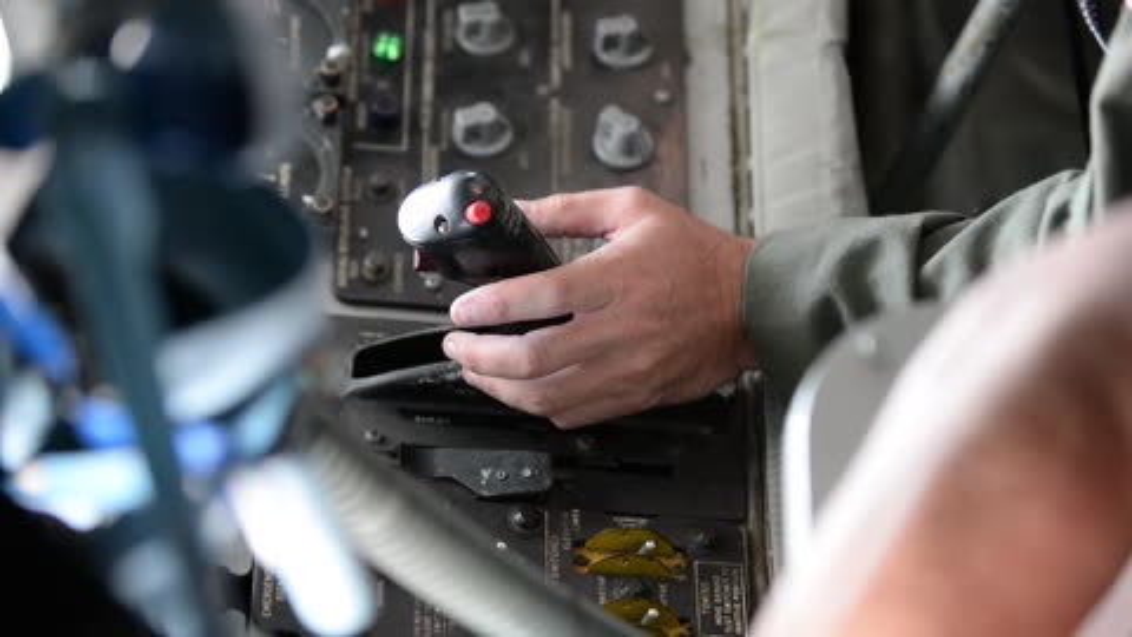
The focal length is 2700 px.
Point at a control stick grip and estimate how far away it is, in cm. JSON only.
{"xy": [475, 234], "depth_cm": 134.2}
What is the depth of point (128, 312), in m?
0.835
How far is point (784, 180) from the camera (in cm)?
155.0
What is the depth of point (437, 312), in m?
1.488
